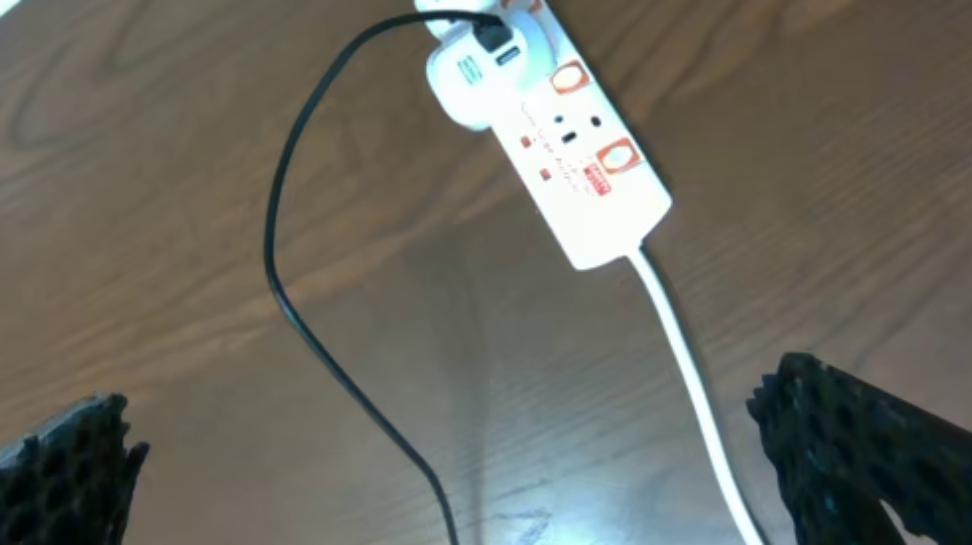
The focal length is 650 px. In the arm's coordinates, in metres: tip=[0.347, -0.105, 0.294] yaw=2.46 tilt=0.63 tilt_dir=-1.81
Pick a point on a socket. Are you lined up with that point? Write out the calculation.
Socket: at (556, 111)
Going straight down, the gripper lands at: (577, 321)
Error right in the picture ≈ -0.006 m
Error up in the picture ≈ 0.120 m
Picture right, in the arm's axes = (cos(yaw), sin(yaw)) = (cos(2.46), sin(2.46)) = (-0.777, 0.630)
Picture up, in the arm's axes = (-sin(yaw), cos(yaw)) = (-0.630, -0.777)
Move = error right × picture right + error up × picture up = -0.006 × (-0.777, 0.630) + 0.120 × (-0.630, -0.777) = (-0.071, -0.097) m
Target = tip + move = (0.347, -0.105) + (-0.071, -0.097) = (0.276, -0.202) m
Length of the move = √((-0.071)² + (-0.097)²) = 0.120 m
Lined up (within 0.02 m)? 0.120 ≥ 0.02, so no
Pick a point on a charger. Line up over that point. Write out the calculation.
Charger: at (524, 54)
Going straight down, the gripper lands at: (577, 321)
Error right in the picture ≈ -0.019 m
Error up in the picture ≈ 0.144 m
Picture right, in the arm's axes = (cos(yaw), sin(yaw)) = (cos(2.46), sin(2.46)) = (-0.777, 0.630)
Picture up, in the arm's axes = (-sin(yaw), cos(yaw)) = (-0.630, -0.777)
Move = error right × picture right + error up × picture up = -0.019 × (-0.777, 0.630) + 0.144 × (-0.630, -0.777) = (-0.076, -0.124) m
Target = tip + move = (0.347, -0.105) + (-0.076, -0.124) = (0.271, -0.229) m
Length of the move = √((-0.076)² + (-0.124)²) = 0.145 m
Lined up before moving (within 0.02 m)? 0.145 ≥ 0.02, so no
